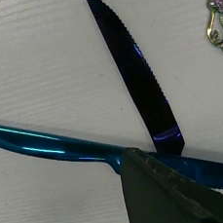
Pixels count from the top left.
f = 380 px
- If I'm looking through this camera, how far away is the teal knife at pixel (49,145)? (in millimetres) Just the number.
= 254
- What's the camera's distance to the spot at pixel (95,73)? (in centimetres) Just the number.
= 25.3
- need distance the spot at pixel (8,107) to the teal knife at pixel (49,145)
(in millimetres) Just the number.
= 38
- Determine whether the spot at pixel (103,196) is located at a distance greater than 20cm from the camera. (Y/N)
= Y.
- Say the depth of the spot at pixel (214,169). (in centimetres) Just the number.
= 26.3
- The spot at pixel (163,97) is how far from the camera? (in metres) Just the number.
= 0.258
